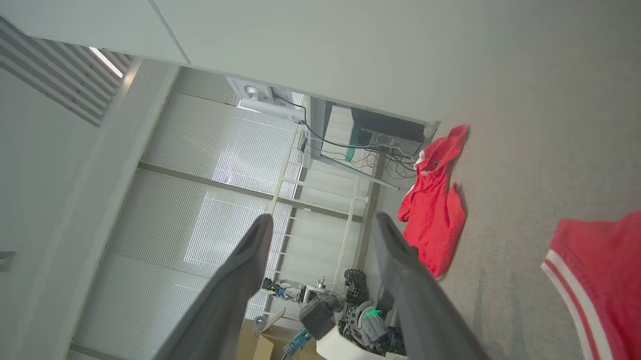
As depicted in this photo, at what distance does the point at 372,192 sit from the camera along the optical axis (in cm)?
251.1

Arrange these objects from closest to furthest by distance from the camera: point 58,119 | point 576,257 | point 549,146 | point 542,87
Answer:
1. point 576,257
2. point 549,146
3. point 542,87
4. point 58,119

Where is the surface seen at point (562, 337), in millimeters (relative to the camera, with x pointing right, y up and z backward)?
(187, -122, -182)

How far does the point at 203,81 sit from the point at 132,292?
2.24 metres

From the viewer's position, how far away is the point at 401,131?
1.50 metres

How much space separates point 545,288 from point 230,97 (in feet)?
9.23

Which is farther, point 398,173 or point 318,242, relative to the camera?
point 318,242

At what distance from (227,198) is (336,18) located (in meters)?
2.16

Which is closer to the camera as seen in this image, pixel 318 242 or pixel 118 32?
pixel 118 32

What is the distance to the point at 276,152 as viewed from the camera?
8.476 ft

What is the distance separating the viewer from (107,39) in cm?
84.3

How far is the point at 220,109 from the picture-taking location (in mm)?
2628

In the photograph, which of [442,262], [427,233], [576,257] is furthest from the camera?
[427,233]

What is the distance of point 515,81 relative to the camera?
0.33m

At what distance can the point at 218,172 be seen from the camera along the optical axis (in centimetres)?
253.3

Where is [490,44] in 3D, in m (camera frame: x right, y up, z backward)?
(0.434, 0.346, -0.621)

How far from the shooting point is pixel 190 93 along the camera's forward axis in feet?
8.66

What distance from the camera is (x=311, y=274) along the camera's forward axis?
2466 millimetres

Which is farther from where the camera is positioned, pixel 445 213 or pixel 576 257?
pixel 445 213

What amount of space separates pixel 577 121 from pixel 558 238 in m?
0.12

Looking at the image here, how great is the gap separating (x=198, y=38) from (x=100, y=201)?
85.33 inches

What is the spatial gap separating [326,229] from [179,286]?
1519 millimetres

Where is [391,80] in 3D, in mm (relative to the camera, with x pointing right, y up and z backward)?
(242, 337, -843)
